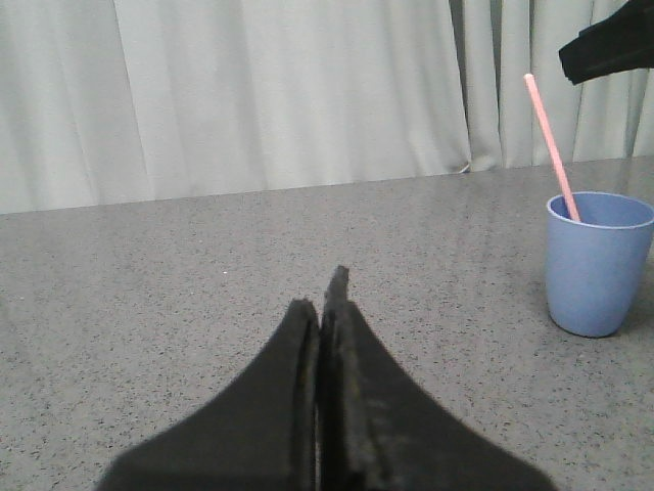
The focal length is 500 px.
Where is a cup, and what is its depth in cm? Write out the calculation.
Position in the image: (597, 266)
Edges: (598, 337), (600, 193)
Span in the image = sqrt((600 - 598)**2 + (337 - 193)**2) = 144 px
True span ~ 12.0 cm
Depth = focal length * true span / span in the image = 500 * 12.0 / 144 = 41.7 cm
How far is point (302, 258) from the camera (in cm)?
59.3
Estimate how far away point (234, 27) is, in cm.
73.3
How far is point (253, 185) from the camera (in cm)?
82.9
